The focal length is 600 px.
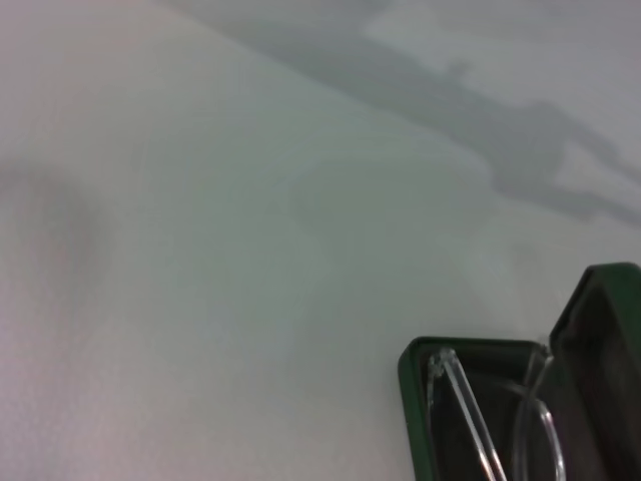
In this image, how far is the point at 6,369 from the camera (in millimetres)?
223

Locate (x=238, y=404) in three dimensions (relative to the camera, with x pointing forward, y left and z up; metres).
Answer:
(0.237, 0.034, -0.063)

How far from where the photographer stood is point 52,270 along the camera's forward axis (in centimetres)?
25.0

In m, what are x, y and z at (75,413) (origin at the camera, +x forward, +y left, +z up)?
(0.221, 0.091, -0.061)

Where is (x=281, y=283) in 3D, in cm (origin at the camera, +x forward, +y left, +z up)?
(27.5, 2.1, -1.8)

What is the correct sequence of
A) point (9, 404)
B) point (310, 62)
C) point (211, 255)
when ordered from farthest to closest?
point (310, 62), point (211, 255), point (9, 404)

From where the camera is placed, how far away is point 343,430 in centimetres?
24.2

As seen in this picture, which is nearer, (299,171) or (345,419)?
(345,419)

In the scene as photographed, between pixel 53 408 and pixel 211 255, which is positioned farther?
pixel 211 255

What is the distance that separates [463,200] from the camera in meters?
0.336

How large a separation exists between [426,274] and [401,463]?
0.094m

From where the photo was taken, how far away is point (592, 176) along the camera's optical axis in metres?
0.375

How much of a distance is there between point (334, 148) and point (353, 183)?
0.084 feet

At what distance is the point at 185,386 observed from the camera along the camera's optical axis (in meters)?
0.236

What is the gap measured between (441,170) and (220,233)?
0.446 ft

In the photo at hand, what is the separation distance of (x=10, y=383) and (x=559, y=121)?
0.345 m

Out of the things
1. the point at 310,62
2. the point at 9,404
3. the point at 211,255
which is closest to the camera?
the point at 9,404

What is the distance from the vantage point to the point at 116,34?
343 millimetres

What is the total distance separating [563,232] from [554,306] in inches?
2.08

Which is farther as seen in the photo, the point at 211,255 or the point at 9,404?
the point at 211,255

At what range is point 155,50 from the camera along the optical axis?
0.344m

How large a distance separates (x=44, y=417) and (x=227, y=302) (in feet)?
0.267

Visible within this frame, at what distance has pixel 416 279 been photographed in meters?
0.296
